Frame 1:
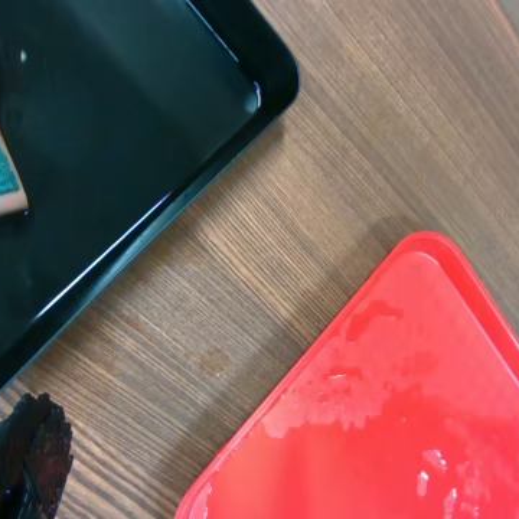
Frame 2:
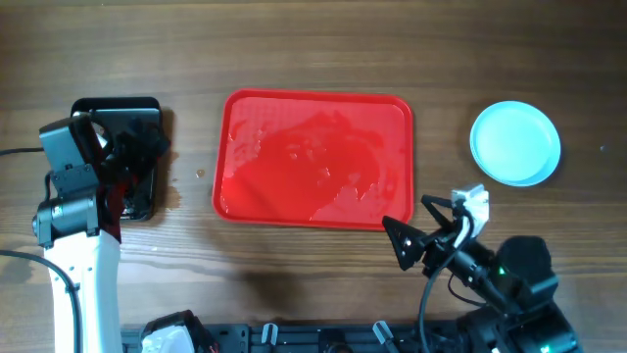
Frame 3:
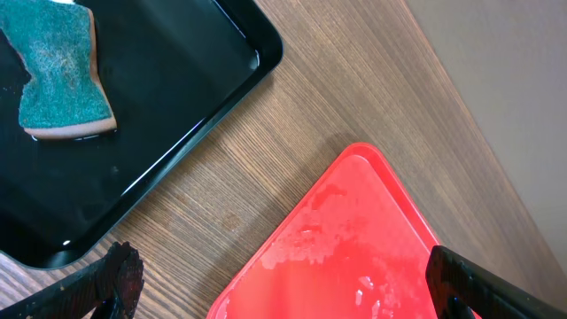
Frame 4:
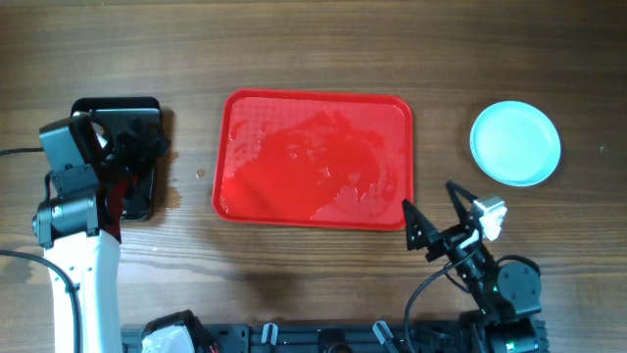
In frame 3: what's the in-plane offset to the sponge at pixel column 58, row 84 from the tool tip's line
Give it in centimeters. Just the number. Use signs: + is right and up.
(-15.7, 3.3)
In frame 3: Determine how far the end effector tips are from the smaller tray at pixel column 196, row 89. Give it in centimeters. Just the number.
22.4
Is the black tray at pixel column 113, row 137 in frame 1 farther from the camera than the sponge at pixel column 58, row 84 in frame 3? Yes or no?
yes
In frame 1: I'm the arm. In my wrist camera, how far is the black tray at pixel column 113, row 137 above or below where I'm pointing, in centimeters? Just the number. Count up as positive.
1.9
